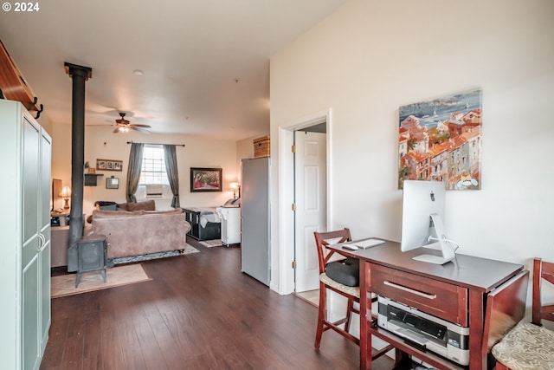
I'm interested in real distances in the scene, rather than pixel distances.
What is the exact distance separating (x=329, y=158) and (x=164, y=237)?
385 cm

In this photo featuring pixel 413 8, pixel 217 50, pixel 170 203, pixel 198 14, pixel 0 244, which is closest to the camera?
pixel 0 244

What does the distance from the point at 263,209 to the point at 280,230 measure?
0.47 meters

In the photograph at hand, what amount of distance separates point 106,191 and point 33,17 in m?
5.88

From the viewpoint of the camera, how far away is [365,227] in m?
2.40

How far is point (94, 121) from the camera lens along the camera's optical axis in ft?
23.2

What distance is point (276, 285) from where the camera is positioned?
3.61 m

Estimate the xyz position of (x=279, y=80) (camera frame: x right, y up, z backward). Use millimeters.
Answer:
(28, 1363, -3592)

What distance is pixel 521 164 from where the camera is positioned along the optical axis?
1.51 m

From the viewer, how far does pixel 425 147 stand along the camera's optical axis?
1943 millimetres

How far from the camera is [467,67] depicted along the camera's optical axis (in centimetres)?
172

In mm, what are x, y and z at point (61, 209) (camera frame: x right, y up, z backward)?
(-5345, -602, -6859)

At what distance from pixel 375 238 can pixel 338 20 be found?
2091mm

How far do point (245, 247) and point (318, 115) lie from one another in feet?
7.87

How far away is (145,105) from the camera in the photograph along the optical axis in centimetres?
565

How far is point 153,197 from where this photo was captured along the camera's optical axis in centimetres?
837

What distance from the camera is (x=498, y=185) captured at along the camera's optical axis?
159 centimetres

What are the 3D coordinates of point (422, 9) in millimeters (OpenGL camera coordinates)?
(1036, 1248, -1960)

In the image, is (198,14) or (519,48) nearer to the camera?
(519,48)

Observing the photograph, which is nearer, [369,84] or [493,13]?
[493,13]

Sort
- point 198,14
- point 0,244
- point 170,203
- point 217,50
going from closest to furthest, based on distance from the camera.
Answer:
point 0,244, point 198,14, point 217,50, point 170,203

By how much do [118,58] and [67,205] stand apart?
5.18 meters
